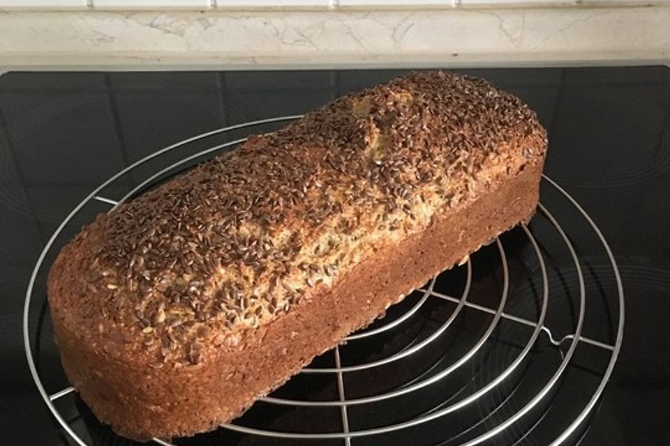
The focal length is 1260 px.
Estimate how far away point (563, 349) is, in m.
0.618
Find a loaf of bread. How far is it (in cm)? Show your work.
Pixel: (285, 249)
Edge pixels: (65, 371), (533, 113)
Size in pixels = sqrt((533 - 65)^2 + (371 - 113)^2) = 534 px
Real size ≈ 25.0 cm
Depth = focal length * real size / size in pixels = 1260 * 25.0 / 534 = 59.0 cm
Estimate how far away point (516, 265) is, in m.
0.665
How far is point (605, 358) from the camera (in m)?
0.610
